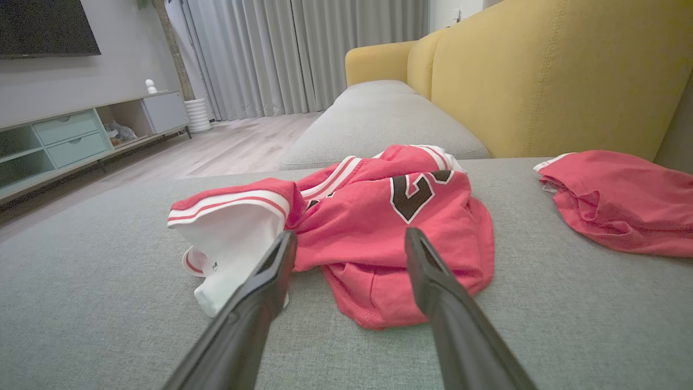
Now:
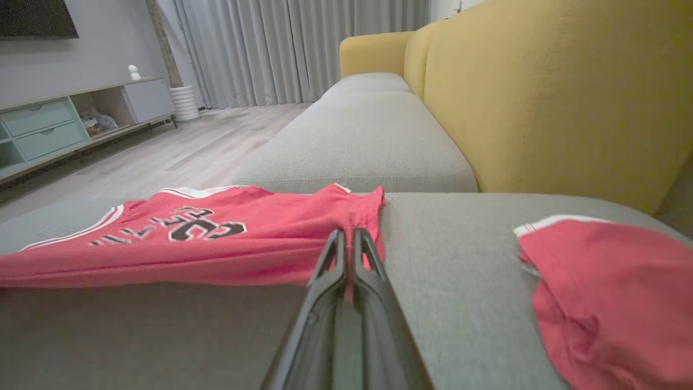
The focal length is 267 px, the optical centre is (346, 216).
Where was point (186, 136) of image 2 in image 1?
[202, 145]
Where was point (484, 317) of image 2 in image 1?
[521, 211]
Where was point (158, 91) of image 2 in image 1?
[174, 103]
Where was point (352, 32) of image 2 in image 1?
[355, 45]
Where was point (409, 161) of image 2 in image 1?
[433, 142]
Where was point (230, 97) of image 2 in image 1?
[239, 109]
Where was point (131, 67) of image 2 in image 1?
[148, 81]
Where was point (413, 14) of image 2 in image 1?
[413, 27]
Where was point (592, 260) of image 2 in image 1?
[592, 169]
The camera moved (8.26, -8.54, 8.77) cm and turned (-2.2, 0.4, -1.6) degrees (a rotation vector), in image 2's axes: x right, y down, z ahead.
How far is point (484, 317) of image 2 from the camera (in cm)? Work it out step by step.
Same point in image 1: (521, 211)
Lens distortion: small
Corrected for the turn = (521, 211) rotated by (2.2, -0.4, 1.6) degrees = (519, 206)
Shift in y = 206 - 317 = -111 px
Pixels from centre = 206 - 216 = -10 px
Depth = (focal length * move down - pixels from centre * move ahead) / shift = (267 * (-8.54) - (-10) * 8.77) / (-111) = (-2280.18 - (-87.7)) / (-111) = -2192.48 / (-111) = 19.8 cm
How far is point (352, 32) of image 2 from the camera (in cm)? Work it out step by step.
Same point in image 1: (355, 45)
Lens distortion: small
Corrected for the turn = (355, 45) rotated by (2.2, -0.4, 1.6) degrees = (358, 31)
Shift in x = 358 - 352 = 6 px, too small to triangulate
Estimated depth: about 312.5 cm
